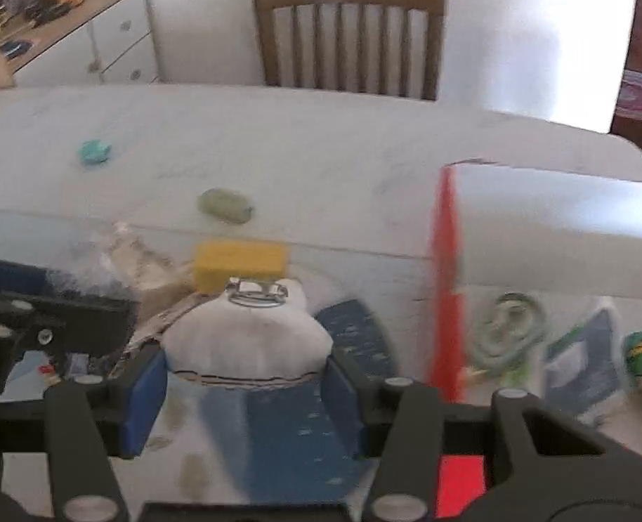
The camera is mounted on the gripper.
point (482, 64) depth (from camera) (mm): 1244
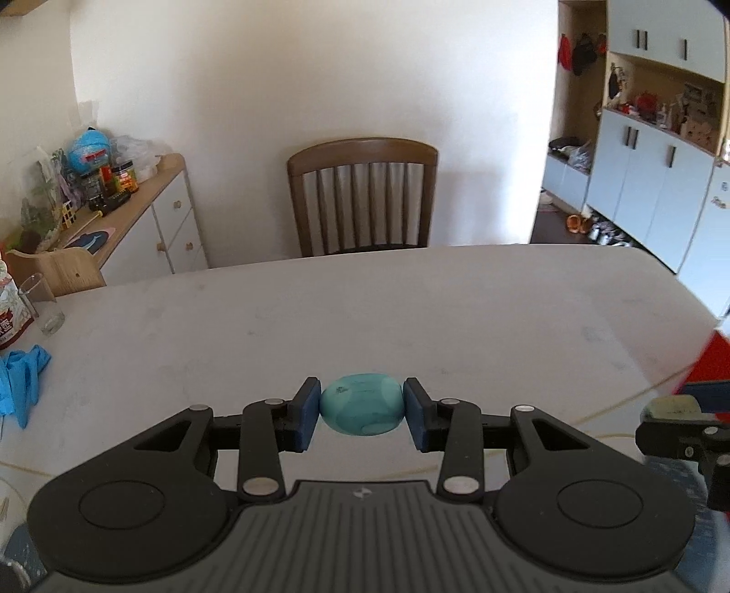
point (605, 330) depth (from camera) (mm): 337
